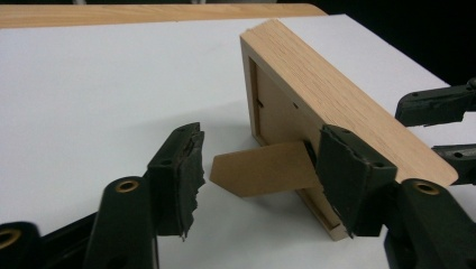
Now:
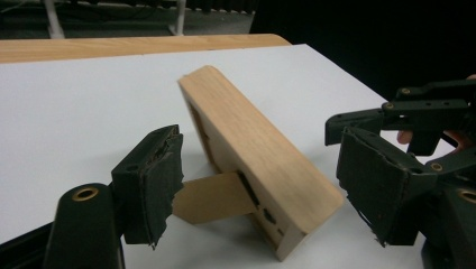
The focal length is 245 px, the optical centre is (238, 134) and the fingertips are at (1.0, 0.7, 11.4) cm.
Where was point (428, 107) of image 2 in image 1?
out of view
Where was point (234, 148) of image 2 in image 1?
[313, 109]
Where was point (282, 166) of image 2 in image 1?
[376, 131]
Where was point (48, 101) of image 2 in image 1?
[87, 66]
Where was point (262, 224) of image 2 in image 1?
[315, 201]
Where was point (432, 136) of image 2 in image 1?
out of view
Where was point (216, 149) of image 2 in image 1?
[269, 118]
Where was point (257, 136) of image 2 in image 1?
[342, 97]
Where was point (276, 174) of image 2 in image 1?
[369, 139]
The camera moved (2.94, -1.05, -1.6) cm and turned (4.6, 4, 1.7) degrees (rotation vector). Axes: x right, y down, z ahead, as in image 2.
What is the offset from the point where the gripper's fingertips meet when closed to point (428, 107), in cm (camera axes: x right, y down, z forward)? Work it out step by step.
In image 1: out of view, so can't triangulate
Estimated depth ≈ 16.6 cm
Right of the camera ≈ 13.1 cm
Down from the camera ≈ -1.9 cm
From the fingertips = (right, down, depth) − fingertips = (13.1, -1.9, 16.6) − (1.0, 0.7, 11.4) = (12.1, -2.6, 5.2) cm
Would closing now pinch that exact spot? no
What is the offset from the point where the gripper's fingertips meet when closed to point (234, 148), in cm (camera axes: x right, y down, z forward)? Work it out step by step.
In image 1: (313, 109)
Lens distortion: small
With the camera's turn undone = (313, 109) rotated by (-4.6, -4, -1.7) degrees = (294, 127)
Parallax in x = 294 − 234 = 60 px
Pixels from centre = 294 − 238 = 56 px
Depth = (focal length × move right − pixels from centre × move ahead) / parallax = (245 × 2.94 − 56 × (-1.6)) / 60 = (720.3 − (-89.6)) / 60 = 809.9 / 60 = 13.5 cm
Right of the camera = (x − centre x) × depth / focal length = (234 − 238) × 13.5 / 245 = -0.2 cm
Down from the camera = (y − centre y) × depth / focal length = (148 − 134) × 13.5 / 245 = 0.8 cm
From the fingertips = (right, down, depth) − fingertips = (-0.2, 0.8, 13.5) − (1.0, 0.7, 11.4) = (-1.2, 0.1, 2.1) cm
Would closing now pinch that exact spot? no
